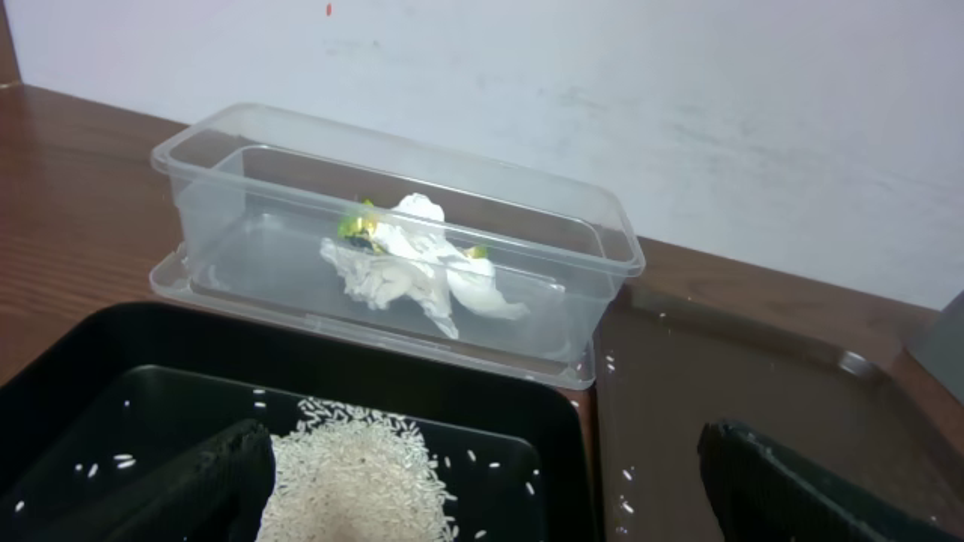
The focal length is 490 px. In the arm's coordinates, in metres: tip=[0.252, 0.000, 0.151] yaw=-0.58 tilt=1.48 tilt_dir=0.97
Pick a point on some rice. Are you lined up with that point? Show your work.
Rice: pixel (359, 488)
Where the gripper would land if lowered vertically: below the image
Error right in the image ≈ -0.024 m
Error up in the image ≈ 0.087 m
Image right, in the arm's axes = (cos(yaw), sin(yaw)) = (cos(-0.58), sin(-0.58)) = (0.836, -0.548)
Image up, in the arm's axes = (-sin(yaw), cos(yaw)) = (0.548, 0.836)
Move = error right · image right + error up · image up = -0.024 · (0.836, -0.548) + 0.087 · (0.548, 0.836) = (0.028, 0.086) m
New position = tip + move = (0.252, 0.000) + (0.028, 0.086) = (0.280, 0.086) m
Distance to move = √(0.028² + 0.086²) = 0.090 m
Lined up (within 0.02 m)? 0.090 ≥ 0.02, so no
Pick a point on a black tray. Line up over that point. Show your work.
Black tray: pixel (139, 386)
Where the gripper would land if lowered vertically: below the image
Error right in the image ≈ -0.156 m
Error up in the image ≈ 0.133 m
Image right, in the arm's axes = (cos(yaw), sin(yaw)) = (cos(-0.58), sin(-0.58)) = (0.836, -0.548)
Image up, in the arm's axes = (-sin(yaw), cos(yaw)) = (0.548, 0.836)
Move = error right · image right + error up · image up = -0.156 · (0.836, -0.548) + 0.133 · (0.548, 0.836) = (-0.058, 0.197) m
New position = tip + move = (0.252, 0.000) + (-0.058, 0.197) = (0.194, 0.197) m
Distance to move = √((-0.058)² + 0.197²) = 0.205 m
Lined up already (within 0.02 m)? 0.205 ≥ 0.02, so no
